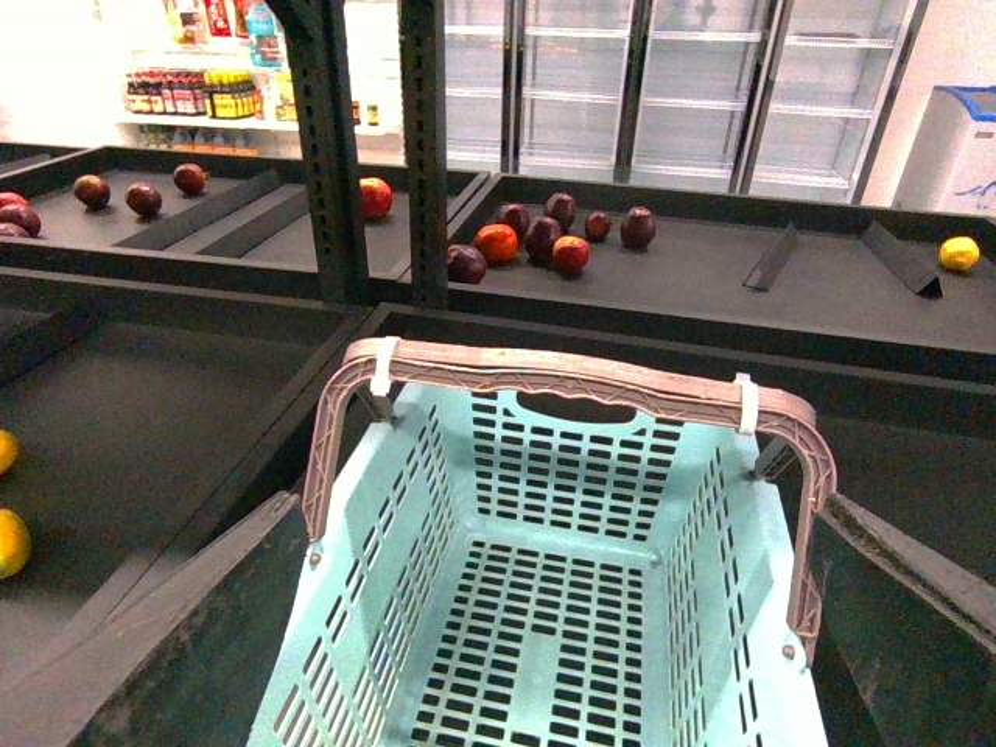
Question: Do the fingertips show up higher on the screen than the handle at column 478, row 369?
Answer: No

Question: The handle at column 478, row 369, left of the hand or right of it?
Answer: Left

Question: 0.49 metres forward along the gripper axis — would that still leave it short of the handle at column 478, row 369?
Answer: No

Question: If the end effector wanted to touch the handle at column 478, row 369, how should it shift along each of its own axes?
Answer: 0.019 metres to the left; 0.097 metres down; 0.224 metres forward

